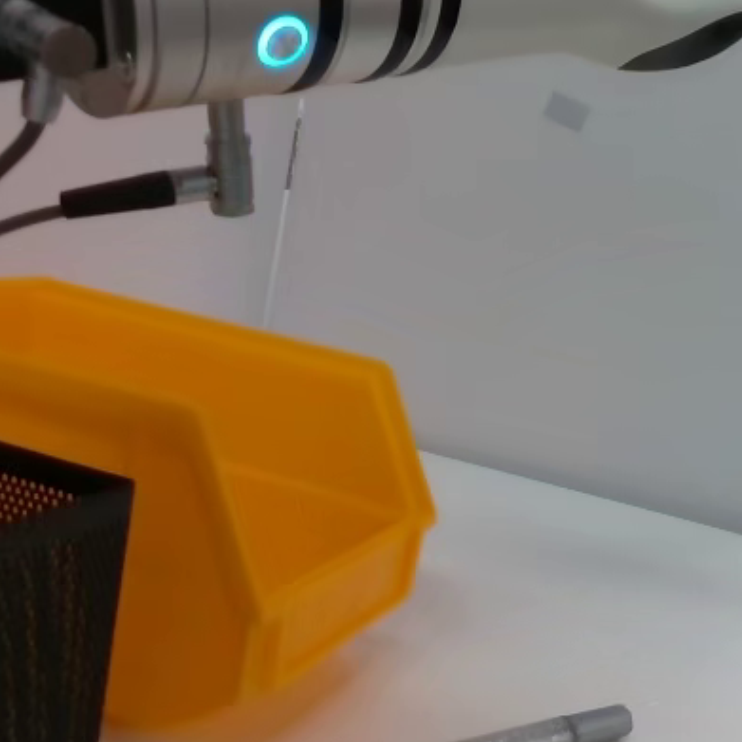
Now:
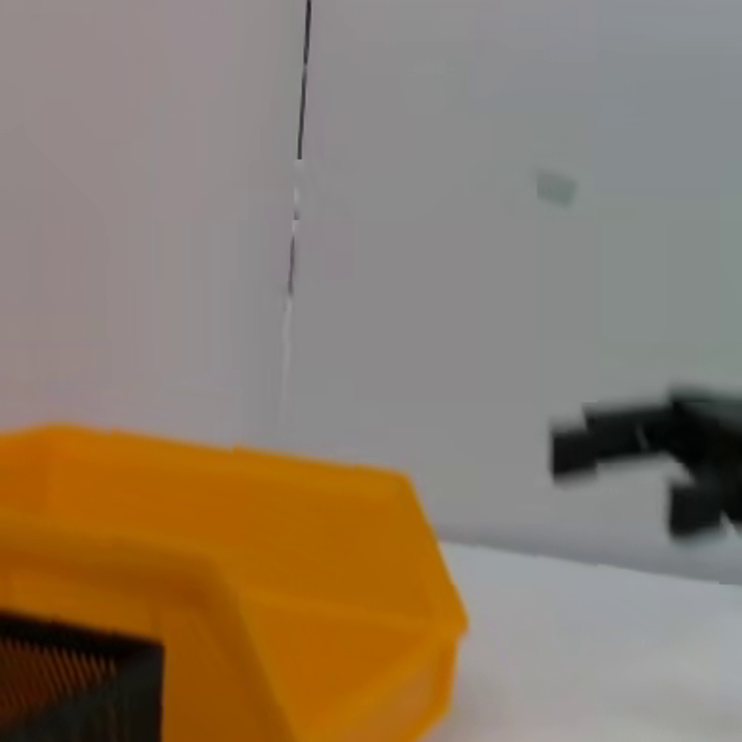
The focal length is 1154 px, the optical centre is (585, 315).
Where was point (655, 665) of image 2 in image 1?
[614, 585]
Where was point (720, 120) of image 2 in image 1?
[740, 58]
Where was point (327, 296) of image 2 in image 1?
[325, 193]
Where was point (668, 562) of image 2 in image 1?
[636, 494]
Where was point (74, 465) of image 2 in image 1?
[57, 319]
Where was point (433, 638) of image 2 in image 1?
[400, 525]
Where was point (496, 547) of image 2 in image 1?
[467, 460]
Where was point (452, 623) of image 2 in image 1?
[420, 514]
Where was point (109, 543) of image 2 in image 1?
[88, 385]
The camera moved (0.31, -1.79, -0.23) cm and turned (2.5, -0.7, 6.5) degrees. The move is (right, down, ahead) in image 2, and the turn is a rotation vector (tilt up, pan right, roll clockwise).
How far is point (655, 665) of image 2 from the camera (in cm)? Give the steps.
Same point in image 1: (614, 585)
Lens distortion: small
Corrected for the turn = (614, 585) rotated by (-2.5, 0.7, -6.5) degrees = (662, 633)
Disparity in y = 633 - 665 = -32 px
Pixels from centre = 633 - 315 = 318 px
Depth = (focal length · move down - pixels from centre · move ahead) / disparity = (1154 · (-1.79) - 318 · (-0.23)) / (-32) = (-2065.66 - (-73.14)) / (-32) = -1992.52 / (-32) = 62.3 cm
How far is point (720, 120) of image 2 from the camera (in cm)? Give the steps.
Same point in image 1: (740, 58)
Lens distortion: small
Corrected for the turn = (740, 58) rotated by (-2.5, 0.7, -6.5) degrees = (726, 93)
Disparity in y = 93 - 120 = -27 px
Pixels from centre = 93 - 315 = -222 px
Depth = (focal length · move down - pixels from centre · move ahead) / disparity = (1154 · (-1.79) - (-222) · (-0.23)) / (-27) = (-2065.66 - 51.06) / (-27) = -2116.72 / (-27) = 78.4 cm
